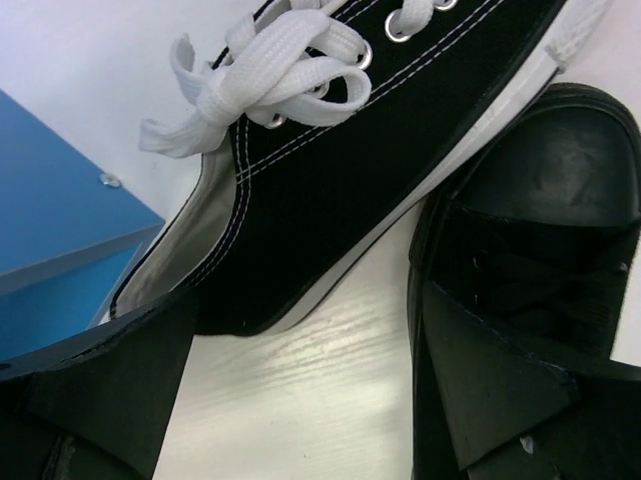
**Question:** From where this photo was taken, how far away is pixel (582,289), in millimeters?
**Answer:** 148 mm

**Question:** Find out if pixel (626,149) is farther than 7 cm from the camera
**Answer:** yep

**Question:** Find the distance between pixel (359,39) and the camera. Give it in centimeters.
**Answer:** 11.7 cm

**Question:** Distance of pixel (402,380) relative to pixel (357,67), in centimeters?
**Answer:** 17.0 cm

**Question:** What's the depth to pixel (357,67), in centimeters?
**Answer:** 11.3 cm

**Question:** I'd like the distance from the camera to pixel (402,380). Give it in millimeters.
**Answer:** 220 mm

